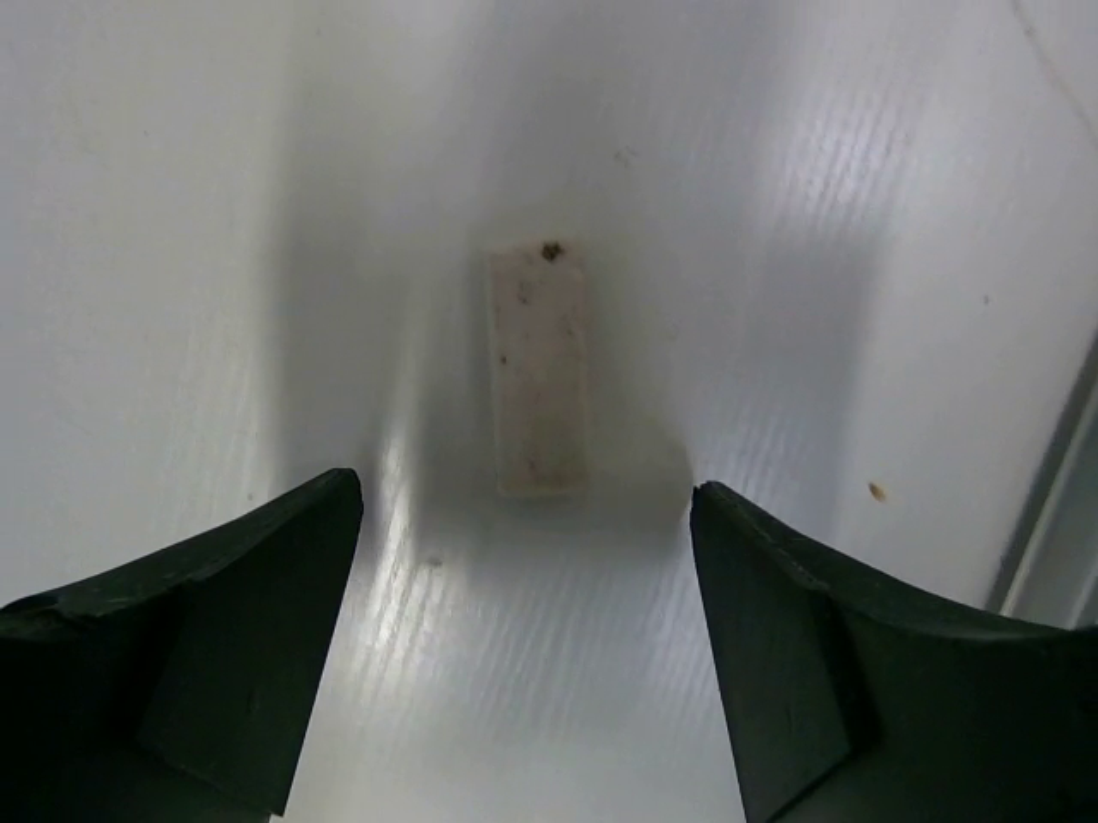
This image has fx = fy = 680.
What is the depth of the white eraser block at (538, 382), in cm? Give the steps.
Actual span: about 5.5 cm
Endpoints: (535, 244), (541, 494)
Apparent span = sqrt((541 - 535)^2 + (494 - 244)^2) = 250 px
Depth = focal length * actual span / apparent span = 680 * 5.5 / 250 = 15.0 cm
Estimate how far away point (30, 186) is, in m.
0.137
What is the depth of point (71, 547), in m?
0.154
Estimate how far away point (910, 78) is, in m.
0.143
